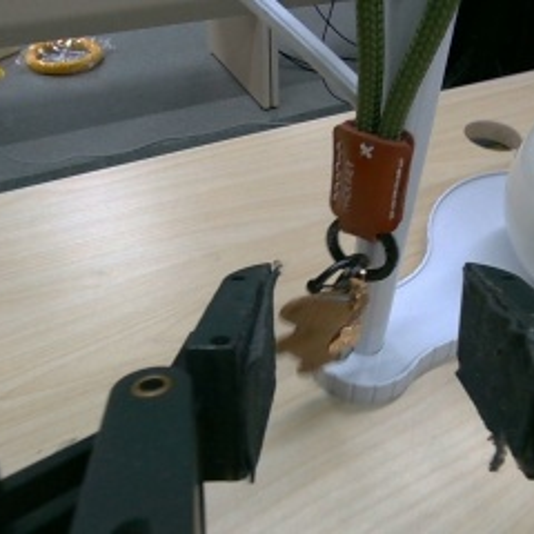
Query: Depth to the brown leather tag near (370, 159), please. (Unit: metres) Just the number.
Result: 0.138
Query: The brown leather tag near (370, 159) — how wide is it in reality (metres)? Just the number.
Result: 0.022
